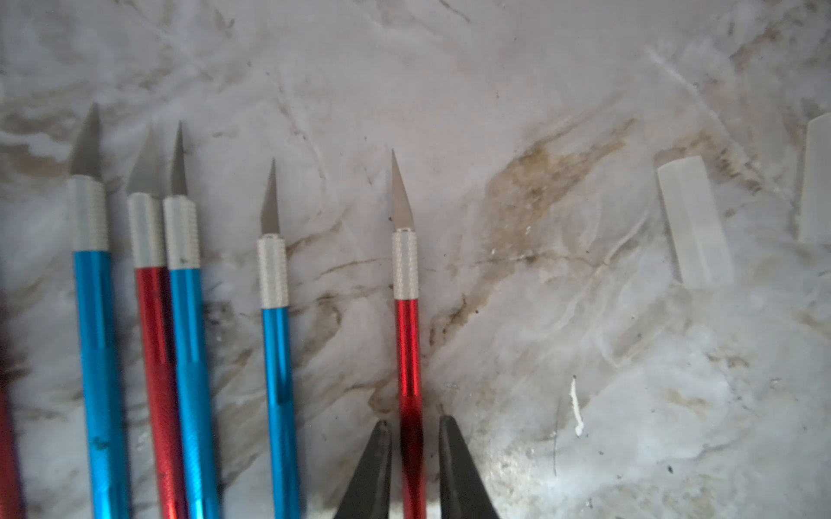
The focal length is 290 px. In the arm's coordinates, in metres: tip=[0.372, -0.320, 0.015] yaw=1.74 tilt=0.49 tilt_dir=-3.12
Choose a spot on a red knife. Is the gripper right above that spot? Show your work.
Red knife: pixel (406, 350)
Going straight down, the gripper lands at: (411, 434)
Error right in the image ≈ -0.002 m
Error up in the image ≈ 0.026 m
Image right, in the arm's axes = (cos(yaw), sin(yaw)) = (cos(1.74), sin(1.74)) = (-0.168, 0.986)
Image up, in the arm's axes = (-sin(yaw), cos(yaw)) = (-0.986, -0.168)
Move = error right × image right + error up × image up = -0.002 × (-0.168, 0.986) + 0.026 × (-0.986, -0.168) = (-0.025, -0.006) m
Goal = tip + move = (0.372, -0.320) + (-0.025, -0.006) = (0.347, -0.326) m
Distance to move = √((-0.025)² + (-0.006)²) = 0.026 m
Lined up (within 0.02 m)? 0.026 ≥ 0.02, so no
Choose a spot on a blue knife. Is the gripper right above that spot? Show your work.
Blue knife: pixel (276, 360)
Going straight down, the gripper lands at: (411, 434)
Error right in the image ≈ -0.041 m
Error up in the image ≈ 0.024 m
Image right, in the arm's axes = (cos(yaw), sin(yaw)) = (cos(1.74), sin(1.74)) = (-0.168, 0.986)
Image up, in the arm's axes = (-sin(yaw), cos(yaw)) = (-0.986, -0.168)
Move = error right × image right + error up × image up = -0.041 × (-0.168, 0.986) + 0.024 × (-0.986, -0.168) = (-0.017, -0.044) m
Goal = tip + move = (0.372, -0.320) + (-0.017, -0.044) = (0.355, -0.364) m
Distance to move = √((-0.017)² + (-0.044)²) = 0.047 m
Lined up (within 0.02 m)? 0.047 ≥ 0.02, so no
